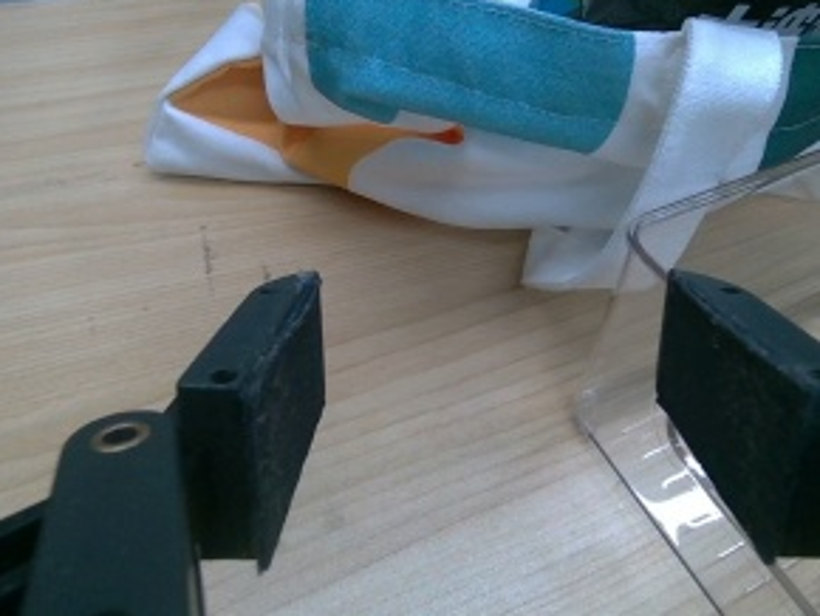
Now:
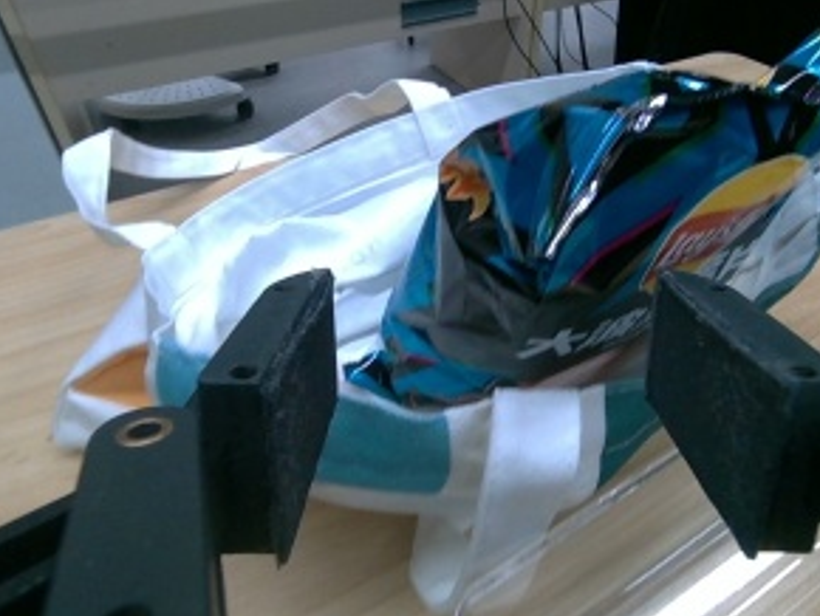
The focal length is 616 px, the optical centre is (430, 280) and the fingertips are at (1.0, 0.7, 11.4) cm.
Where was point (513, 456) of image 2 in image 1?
[712, 70]
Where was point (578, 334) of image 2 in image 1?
[750, 21]
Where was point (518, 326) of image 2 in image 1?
out of view
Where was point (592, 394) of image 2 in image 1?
[787, 41]
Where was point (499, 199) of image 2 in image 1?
out of view
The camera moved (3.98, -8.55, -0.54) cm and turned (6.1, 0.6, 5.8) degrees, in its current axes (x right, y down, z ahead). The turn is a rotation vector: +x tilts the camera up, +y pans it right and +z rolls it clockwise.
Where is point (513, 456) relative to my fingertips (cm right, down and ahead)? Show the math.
In image 1: (712, 70)
Lens distortion: small
Corrected for the turn = (712, 70) rotated by (-6.1, -0.6, -5.8) degrees = (677, 116)
Parallax in y = 116 - 456 = -340 px
Pixels from centre = 116 - 280 = -164 px
Depth = (focal length * move down - pixels from centre * move ahead) / parallax = (616 * (-8.55) - (-164) * (-0.54)) / (-340) = (-5266.8 - 88.56) / (-340) = -5355.36 / (-340) = 15.8 cm
Right of the camera = (x - centre x) * depth / focal length = (513 - 430) * 15.8 / 616 = 2.1 cm
Down from the camera = (y - centre y) * depth / focal length = (456 - 280) * 15.8 / 616 = 4.5 cm
Offset = (right, down, depth) - fingertips = (2.1, 4.5, 15.8) - (1.0, 0.7, 11.4) = (1.1, 3.8, 4.4) cm
Between the fingers? no
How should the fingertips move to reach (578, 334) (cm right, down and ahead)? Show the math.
In image 1: (750, 21)
Lens distortion: small
Corrected for the turn = (750, 21) rotated by (-6.1, -0.6, -5.8) degrees = (706, 67)
Parallax in y = 67 - 334 = -267 px
Pixels from centre = 67 - 280 = -213 px
Depth = (focal length * move down - pixels from centre * move ahead) / parallax = (616 * (-8.55) - (-213) * (-0.54)) / (-267) = (-5266.8 - 115.02) / (-267) = -5381.82 / (-267) = 20.2 cm
Right of the camera = (x - centre x) * depth / focal length = (578 - 430) * 20.2 / 616 = 4.9 cm
Down from the camera = (y - centre y) * depth / focal length = (334 - 280) * 20.2 / 616 = 1.8 cm
Offset = (right, down, depth) - fingertips = (4.9, 1.8, 20.2) - (1.0, 0.7, 11.4) = (3.9, 1.1, 8.8) cm
Between the fingers? no
